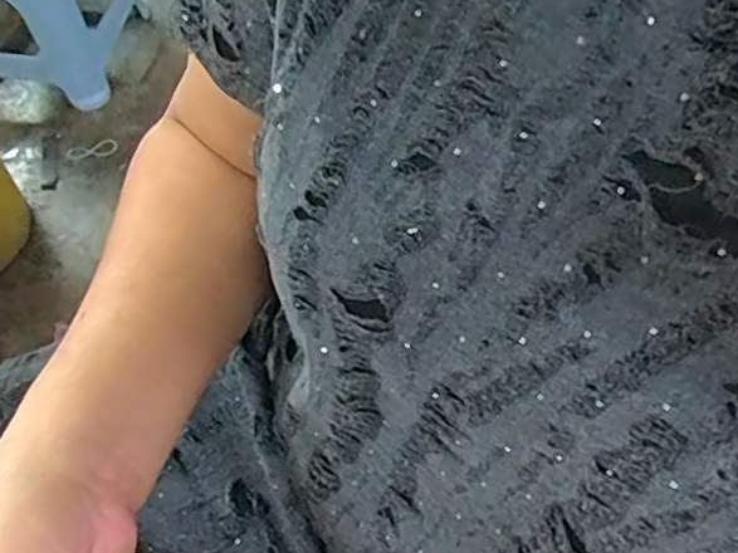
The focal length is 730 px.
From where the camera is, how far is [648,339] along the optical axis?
189 mm

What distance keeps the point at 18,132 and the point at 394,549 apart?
4.348 ft

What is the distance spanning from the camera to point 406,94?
8.35 inches

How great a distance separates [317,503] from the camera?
33.4 centimetres

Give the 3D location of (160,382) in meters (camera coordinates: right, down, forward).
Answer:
(-0.088, 0.046, 0.303)

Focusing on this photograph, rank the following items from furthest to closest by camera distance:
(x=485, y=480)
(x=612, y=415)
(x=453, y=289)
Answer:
(x=485, y=480) → (x=453, y=289) → (x=612, y=415)

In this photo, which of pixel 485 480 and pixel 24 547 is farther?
pixel 485 480

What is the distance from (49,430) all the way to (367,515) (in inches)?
5.27

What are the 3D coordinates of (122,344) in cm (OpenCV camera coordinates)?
(-10.1, 2.9, 29.4)

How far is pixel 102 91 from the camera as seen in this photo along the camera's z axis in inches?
55.36

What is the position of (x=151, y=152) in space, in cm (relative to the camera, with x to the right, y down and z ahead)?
(-11.0, -6.1, 37.3)

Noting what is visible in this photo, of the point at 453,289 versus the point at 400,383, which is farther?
the point at 400,383

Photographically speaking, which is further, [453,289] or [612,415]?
[453,289]

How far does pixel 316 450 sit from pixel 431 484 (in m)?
0.07

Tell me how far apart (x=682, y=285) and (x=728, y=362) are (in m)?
0.02

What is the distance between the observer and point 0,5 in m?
1.49

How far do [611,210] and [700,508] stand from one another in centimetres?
7.6

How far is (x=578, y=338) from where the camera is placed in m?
0.20

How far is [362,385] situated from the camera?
258mm

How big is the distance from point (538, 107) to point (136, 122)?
53.50 inches

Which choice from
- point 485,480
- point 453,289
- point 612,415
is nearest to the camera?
point 612,415

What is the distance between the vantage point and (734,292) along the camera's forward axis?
0.569 feet

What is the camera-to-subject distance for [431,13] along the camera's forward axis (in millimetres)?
203
